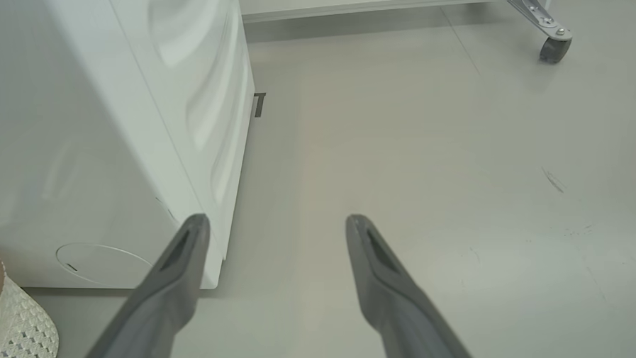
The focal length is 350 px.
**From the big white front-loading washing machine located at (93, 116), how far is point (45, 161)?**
Approximately 2.8 inches

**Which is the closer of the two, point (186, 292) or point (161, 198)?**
Point (186, 292)

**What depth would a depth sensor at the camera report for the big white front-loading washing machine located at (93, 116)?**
Approximately 8.5 inches

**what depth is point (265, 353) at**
Approximately 15.2 inches

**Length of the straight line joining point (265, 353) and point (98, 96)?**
Approximately 12.8 inches

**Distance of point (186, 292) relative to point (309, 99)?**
Approximately 29.1 inches

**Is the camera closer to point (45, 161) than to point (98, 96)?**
Nope

